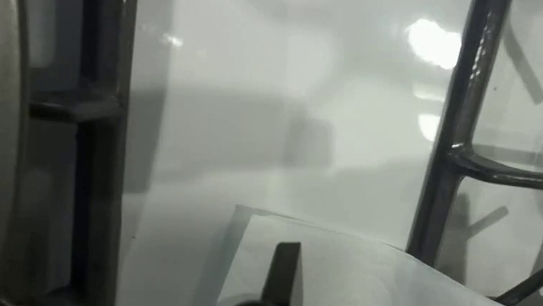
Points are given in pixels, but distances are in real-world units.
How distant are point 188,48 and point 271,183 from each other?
7.1 centimetres

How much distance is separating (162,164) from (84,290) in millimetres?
71

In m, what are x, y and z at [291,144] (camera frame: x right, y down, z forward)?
(0.010, -0.004, 0.247)

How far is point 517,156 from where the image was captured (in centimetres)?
29.1

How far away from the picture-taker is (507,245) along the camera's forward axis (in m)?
0.315

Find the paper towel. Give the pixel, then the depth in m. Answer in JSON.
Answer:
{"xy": [372, 300], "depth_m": 0.273}

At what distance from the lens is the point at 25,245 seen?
25.5cm

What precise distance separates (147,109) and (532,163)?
0.708 feet

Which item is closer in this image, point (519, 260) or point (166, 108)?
point (166, 108)

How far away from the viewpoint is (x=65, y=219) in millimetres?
252

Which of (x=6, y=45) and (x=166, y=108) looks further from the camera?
(x=166, y=108)

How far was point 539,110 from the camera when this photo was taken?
281mm

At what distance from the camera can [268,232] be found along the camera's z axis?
10.14 inches

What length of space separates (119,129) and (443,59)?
0.149 m

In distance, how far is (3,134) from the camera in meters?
0.151

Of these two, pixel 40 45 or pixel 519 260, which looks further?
pixel 519 260

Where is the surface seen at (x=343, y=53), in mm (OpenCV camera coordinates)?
(33, -45, 238)

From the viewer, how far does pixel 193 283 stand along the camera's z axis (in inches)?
10.30
